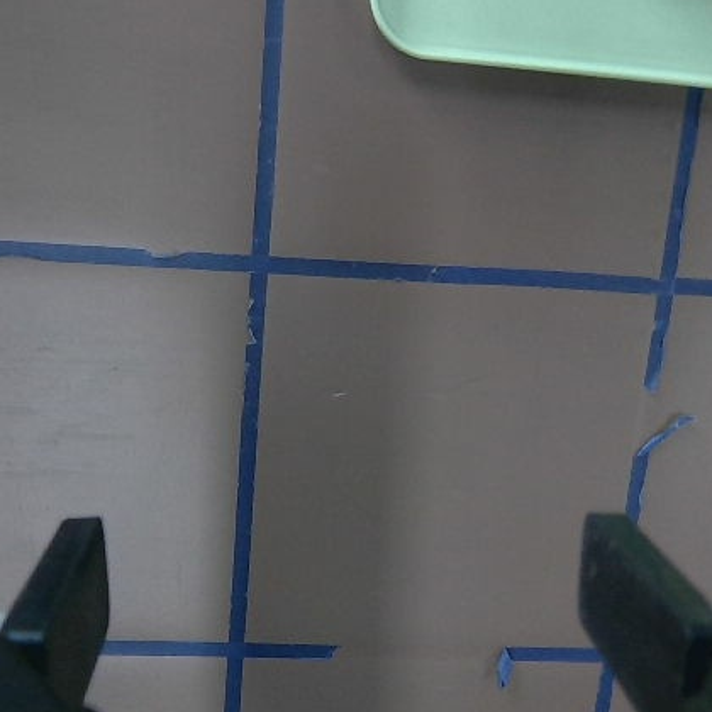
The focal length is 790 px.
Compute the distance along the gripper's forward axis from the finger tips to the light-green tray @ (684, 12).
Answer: 13in
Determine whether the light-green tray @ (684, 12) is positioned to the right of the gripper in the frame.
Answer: yep
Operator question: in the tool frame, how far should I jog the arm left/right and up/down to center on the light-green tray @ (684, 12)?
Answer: 8in to the right / 6in up
